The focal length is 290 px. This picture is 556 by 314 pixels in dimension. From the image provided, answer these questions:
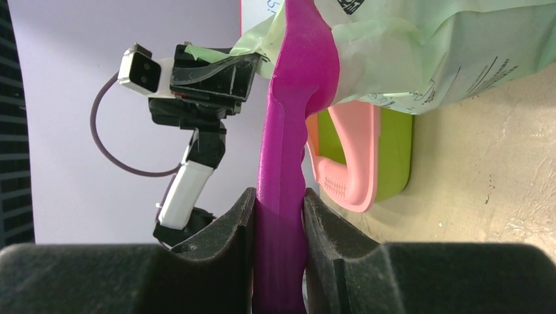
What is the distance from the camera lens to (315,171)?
24.97 inches

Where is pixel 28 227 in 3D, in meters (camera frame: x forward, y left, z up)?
(2.497, 2.262, -0.583)

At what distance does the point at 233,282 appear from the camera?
6.8 centimetres

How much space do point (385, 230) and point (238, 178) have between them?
22.39 inches

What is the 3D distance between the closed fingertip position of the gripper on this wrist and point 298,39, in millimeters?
89

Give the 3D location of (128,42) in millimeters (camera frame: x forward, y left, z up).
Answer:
(885, 485, 376)

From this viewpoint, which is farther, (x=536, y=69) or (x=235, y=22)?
(x=235, y=22)

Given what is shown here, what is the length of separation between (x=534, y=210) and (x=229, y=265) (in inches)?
12.89

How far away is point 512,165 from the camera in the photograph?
29.0 cm

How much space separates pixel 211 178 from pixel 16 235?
2518mm

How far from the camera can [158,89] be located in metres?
0.373

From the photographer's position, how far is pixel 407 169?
0.450m

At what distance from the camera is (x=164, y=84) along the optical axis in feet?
1.230

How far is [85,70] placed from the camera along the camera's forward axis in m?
0.873

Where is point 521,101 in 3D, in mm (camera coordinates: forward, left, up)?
(278, -236, 60)

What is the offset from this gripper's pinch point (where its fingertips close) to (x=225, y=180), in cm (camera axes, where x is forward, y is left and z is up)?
(83.1, 19.8, -4.8)

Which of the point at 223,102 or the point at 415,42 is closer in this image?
the point at 415,42

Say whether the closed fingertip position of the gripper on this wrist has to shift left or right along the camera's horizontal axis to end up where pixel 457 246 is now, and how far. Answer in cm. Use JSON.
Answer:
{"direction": "right", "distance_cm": 2.3}

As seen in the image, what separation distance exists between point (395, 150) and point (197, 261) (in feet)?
1.396

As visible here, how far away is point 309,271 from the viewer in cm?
9.9

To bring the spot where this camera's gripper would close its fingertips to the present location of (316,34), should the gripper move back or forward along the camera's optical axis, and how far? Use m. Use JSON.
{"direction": "forward", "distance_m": 0.022}

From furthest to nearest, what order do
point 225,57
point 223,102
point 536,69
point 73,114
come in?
point 73,114, point 223,102, point 225,57, point 536,69

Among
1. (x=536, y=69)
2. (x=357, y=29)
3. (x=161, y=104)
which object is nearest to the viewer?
(x=357, y=29)

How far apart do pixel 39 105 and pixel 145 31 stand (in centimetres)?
39.8

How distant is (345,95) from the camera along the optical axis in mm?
212

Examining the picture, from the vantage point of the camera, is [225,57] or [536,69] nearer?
[536,69]

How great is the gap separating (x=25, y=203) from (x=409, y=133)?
3174mm
